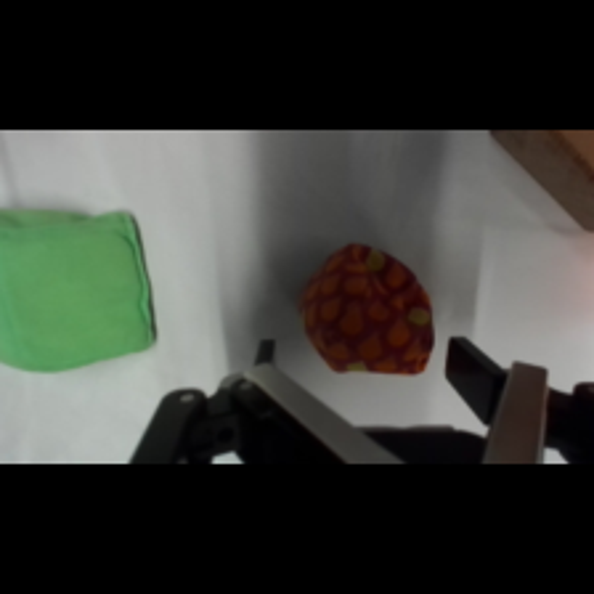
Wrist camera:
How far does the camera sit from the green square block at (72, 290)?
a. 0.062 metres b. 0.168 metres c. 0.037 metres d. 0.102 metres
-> b.
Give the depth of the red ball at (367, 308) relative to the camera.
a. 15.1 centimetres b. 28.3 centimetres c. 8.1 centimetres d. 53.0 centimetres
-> a.
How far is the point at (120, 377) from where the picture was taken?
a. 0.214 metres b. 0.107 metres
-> a.
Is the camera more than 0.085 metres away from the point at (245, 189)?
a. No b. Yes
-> b.
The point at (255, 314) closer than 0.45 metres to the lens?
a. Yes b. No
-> a.
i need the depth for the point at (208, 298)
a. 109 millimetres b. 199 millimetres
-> b.
